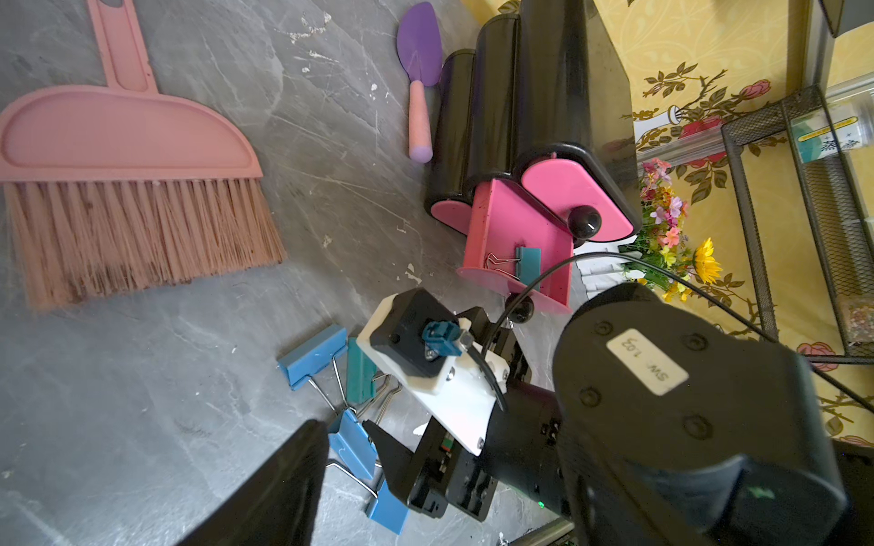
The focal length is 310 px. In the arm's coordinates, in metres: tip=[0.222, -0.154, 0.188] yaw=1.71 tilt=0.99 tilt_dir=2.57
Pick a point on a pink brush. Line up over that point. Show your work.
Pink brush: pixel (128, 142)
Where the gripper would land: (263, 380)
Offset right in the image ≈ -0.092 m
Offset up in the image ≈ 0.136 m
Image right, in the arm's axes = (cos(yaw), sin(yaw)) = (cos(1.71), sin(1.71)) = (-0.139, 0.990)
Image up, in the arm's axes = (-sin(yaw), cos(yaw)) = (-0.990, -0.139)
Move = offset right × image right + offset up × image up = -0.092 × (-0.139, 0.990) + 0.136 × (-0.990, -0.139) = (-0.122, -0.110) m
Goal = tip + move = (0.222, -0.154) + (-0.122, -0.110) = (0.100, -0.264) m
Distance to move = √((-0.122)² + (-0.110)²) = 0.164 m
Lined up to begin with (within 0.02 m)? 0.164 ≥ 0.02, so no
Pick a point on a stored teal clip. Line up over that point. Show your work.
Stored teal clip: pixel (526, 260)
Where the gripper would land: (263, 380)
Offset right in the image ≈ 0.239 m
Offset up in the image ≈ 0.109 m
Image right, in the arm's axes = (cos(yaw), sin(yaw)) = (cos(1.71), sin(1.71)) = (-0.139, 0.990)
Image up, in the arm's axes = (-sin(yaw), cos(yaw)) = (-0.990, -0.139)
Move = offset right × image right + offset up × image up = 0.239 × (-0.139, 0.990) + 0.109 × (-0.990, -0.139) = (-0.141, 0.221) m
Goal = tip + move = (0.222, -0.154) + (-0.141, 0.221) = (0.081, 0.067) m
Distance to move = √((-0.141)² + 0.221²) = 0.262 m
Lined up to begin with (within 0.02 m)? 0.262 ≥ 0.02, so no
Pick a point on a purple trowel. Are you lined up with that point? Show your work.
Purple trowel: pixel (419, 46)
Where the gripper would land: (263, 380)
Offset right in the image ≈ 0.132 m
Offset up in the image ≈ 0.359 m
Image right, in the arm's axes = (cos(yaw), sin(yaw)) = (cos(1.71), sin(1.71)) = (-0.139, 0.990)
Image up, in the arm's axes = (-sin(yaw), cos(yaw)) = (-0.990, -0.139)
Move = offset right × image right + offset up × image up = 0.132 × (-0.139, 0.990) + 0.359 × (-0.990, -0.139) = (-0.374, 0.081) m
Goal = tip + move = (0.222, -0.154) + (-0.374, 0.081) = (-0.152, -0.073) m
Distance to move = √((-0.374)² + 0.081²) = 0.383 m
Lined up (within 0.02 m)? 0.383 ≥ 0.02, so no
